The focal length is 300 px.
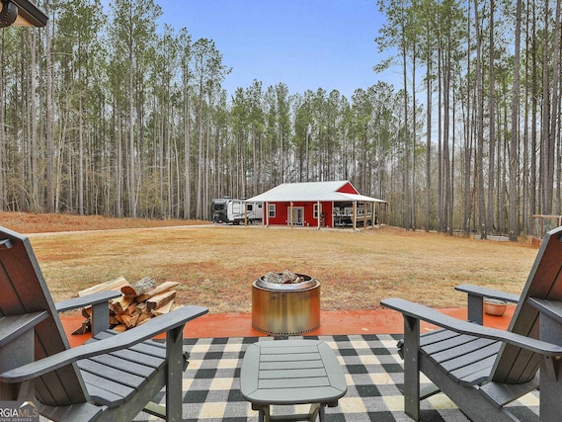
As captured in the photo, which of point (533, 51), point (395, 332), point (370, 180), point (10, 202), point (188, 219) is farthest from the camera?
point (370, 180)

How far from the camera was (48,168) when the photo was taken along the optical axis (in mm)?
15798

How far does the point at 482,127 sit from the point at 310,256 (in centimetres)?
1172

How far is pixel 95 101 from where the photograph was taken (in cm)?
2056

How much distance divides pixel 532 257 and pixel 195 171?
1078 inches

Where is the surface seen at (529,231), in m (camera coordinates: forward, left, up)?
(14.95, -12.90, -1.07)

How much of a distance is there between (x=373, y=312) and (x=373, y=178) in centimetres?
2808

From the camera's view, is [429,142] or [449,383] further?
[429,142]

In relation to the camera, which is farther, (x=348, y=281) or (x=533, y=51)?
(x=533, y=51)

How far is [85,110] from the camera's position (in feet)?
62.1

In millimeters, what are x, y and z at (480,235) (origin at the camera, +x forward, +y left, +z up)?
(13705, -9420, -1164)

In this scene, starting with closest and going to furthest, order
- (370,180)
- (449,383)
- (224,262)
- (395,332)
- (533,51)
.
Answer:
(449,383) < (395,332) < (224,262) < (533,51) < (370,180)

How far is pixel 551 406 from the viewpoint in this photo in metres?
1.03

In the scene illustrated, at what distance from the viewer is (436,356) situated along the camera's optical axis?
1479mm

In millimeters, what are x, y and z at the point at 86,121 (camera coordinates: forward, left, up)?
(20165, 12751, 5911)

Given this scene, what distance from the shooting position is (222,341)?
8.61 feet

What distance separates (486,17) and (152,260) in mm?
17270

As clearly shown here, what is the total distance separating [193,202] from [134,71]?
12.9 metres

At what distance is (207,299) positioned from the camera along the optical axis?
4255 mm

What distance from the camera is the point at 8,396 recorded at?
908 millimetres

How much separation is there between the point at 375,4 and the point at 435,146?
1537 cm

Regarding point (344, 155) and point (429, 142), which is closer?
point (429, 142)

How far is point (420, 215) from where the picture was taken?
92.6ft
